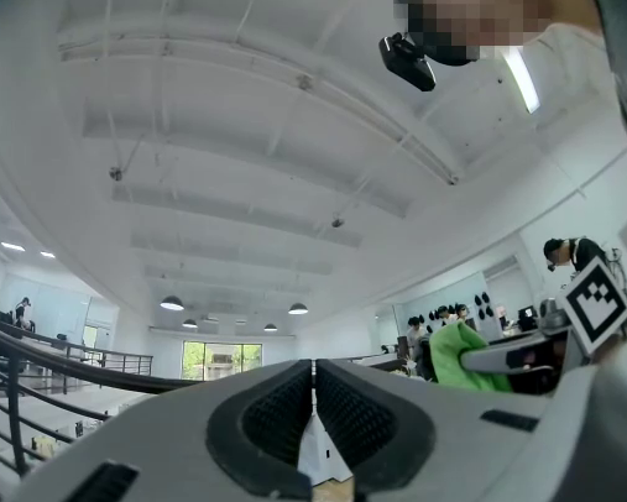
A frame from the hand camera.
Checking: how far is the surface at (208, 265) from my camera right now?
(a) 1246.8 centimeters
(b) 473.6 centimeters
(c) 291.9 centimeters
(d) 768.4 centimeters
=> (b) 473.6 centimeters
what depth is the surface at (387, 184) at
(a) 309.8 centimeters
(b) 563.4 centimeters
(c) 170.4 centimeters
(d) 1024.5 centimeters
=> (a) 309.8 centimeters
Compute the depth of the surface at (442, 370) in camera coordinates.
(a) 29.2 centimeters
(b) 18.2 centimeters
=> (b) 18.2 centimeters
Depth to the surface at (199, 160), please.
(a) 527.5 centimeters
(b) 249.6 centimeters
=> (b) 249.6 centimeters
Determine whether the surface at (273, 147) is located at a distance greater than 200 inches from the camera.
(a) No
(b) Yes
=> (a) No
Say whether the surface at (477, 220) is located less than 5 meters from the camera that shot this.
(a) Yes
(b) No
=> (a) Yes
